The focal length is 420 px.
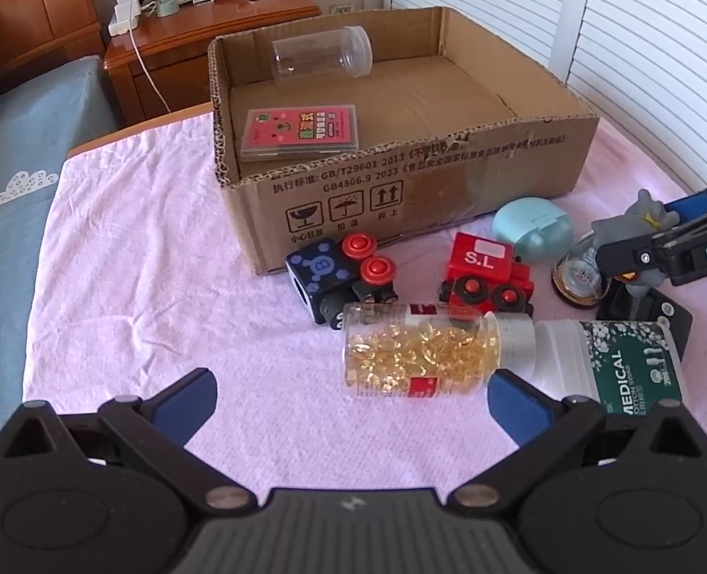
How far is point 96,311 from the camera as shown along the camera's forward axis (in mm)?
248

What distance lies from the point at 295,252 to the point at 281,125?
12.5cm

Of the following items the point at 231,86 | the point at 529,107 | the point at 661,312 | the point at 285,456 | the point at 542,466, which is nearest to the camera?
the point at 542,466

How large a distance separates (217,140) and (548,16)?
710 millimetres

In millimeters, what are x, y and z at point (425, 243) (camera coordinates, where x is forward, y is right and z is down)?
(276, 47, -28)

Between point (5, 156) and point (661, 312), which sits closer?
point (661, 312)

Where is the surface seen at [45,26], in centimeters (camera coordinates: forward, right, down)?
(65.7, -73.2, -60.8)

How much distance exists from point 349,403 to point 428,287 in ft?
0.285

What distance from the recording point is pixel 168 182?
32.0cm

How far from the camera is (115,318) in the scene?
24.4 cm

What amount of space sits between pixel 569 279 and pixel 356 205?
141mm

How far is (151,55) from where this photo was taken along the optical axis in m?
0.698

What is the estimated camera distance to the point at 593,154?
337 millimetres

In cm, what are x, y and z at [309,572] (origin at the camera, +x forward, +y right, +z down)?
(4.6, -0.6, 3.7)

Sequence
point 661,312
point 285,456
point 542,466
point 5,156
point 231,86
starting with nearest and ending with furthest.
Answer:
point 542,466 < point 285,456 < point 661,312 < point 231,86 < point 5,156

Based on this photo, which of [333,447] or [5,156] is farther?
[5,156]

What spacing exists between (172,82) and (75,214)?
24.12 inches

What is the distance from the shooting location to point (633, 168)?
0.323 m

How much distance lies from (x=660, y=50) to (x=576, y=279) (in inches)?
17.85

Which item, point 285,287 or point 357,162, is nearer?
point 357,162

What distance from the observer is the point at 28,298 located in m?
0.360

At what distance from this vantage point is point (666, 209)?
242 mm

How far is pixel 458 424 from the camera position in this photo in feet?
0.673
